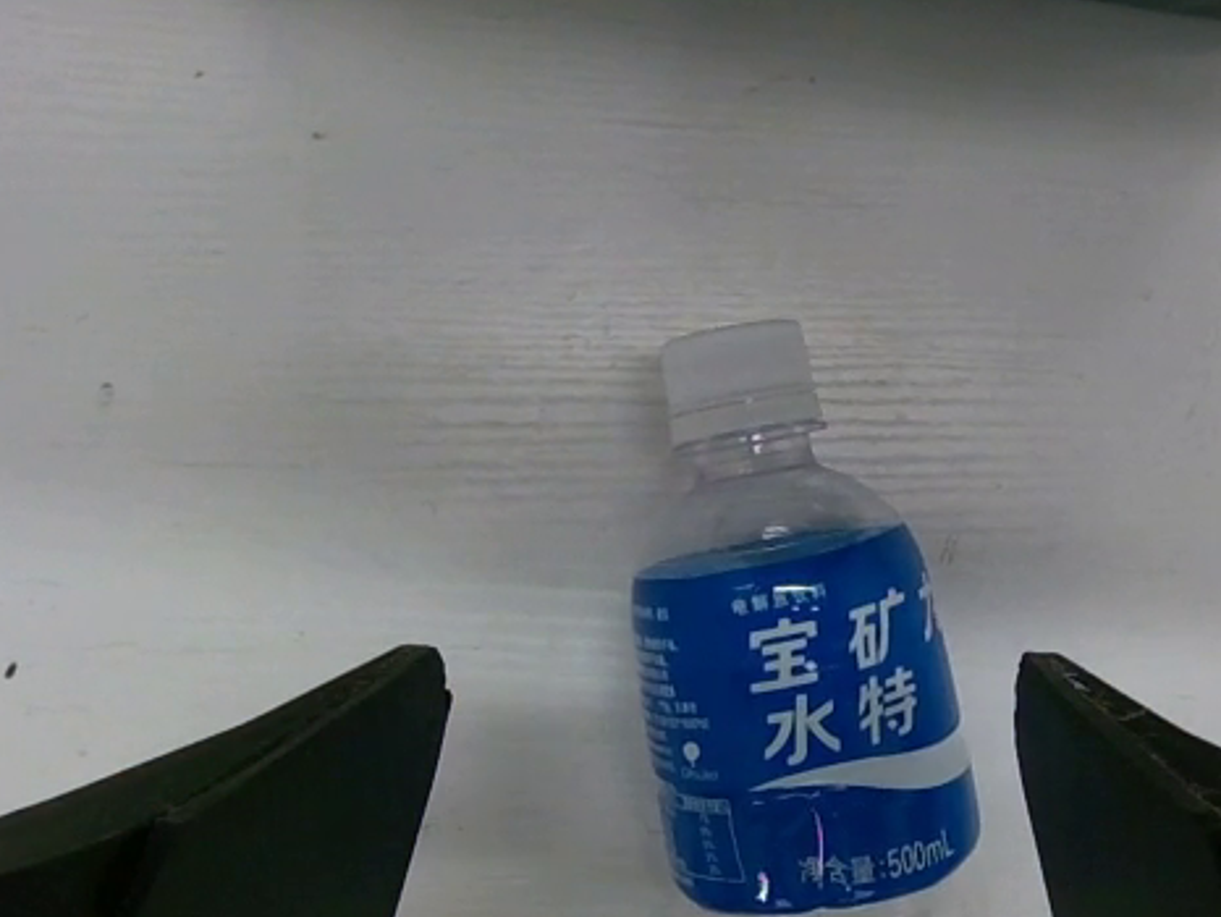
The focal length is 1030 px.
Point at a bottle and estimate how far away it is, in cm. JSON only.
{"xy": [813, 768], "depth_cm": 19.0}
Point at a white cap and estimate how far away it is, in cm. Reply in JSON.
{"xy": [737, 378], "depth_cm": 22.5}
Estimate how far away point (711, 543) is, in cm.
20.7
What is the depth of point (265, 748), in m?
0.102
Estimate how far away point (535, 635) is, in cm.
24.5
